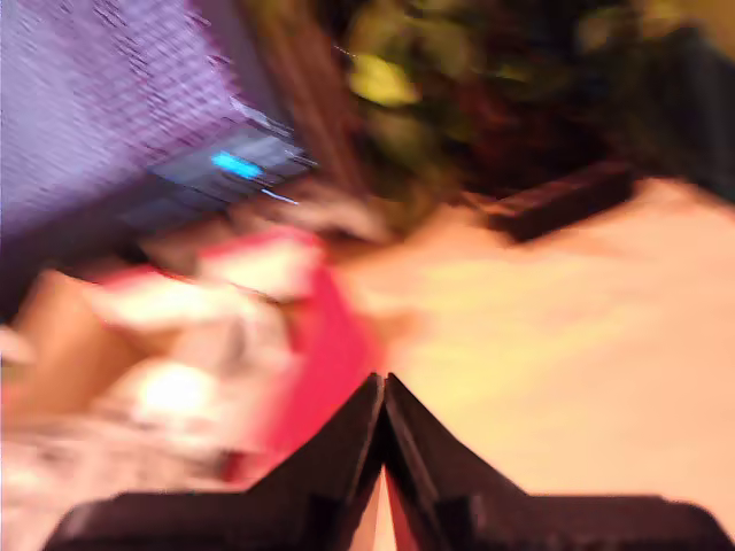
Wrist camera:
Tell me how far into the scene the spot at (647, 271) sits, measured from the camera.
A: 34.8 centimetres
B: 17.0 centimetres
A

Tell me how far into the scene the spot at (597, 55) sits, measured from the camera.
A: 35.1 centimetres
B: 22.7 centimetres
A

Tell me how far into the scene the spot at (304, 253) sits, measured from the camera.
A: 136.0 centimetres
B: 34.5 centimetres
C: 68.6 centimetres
B

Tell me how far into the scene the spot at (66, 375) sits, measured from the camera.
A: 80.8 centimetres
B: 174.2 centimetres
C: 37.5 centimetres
C

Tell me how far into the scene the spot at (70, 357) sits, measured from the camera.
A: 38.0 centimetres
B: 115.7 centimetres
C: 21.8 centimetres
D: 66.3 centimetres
A

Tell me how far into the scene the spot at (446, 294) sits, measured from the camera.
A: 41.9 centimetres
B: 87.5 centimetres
A

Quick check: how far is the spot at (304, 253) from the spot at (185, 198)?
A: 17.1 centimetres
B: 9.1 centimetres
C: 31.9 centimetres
A

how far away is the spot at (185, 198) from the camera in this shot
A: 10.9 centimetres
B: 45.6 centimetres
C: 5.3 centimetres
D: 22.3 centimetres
B

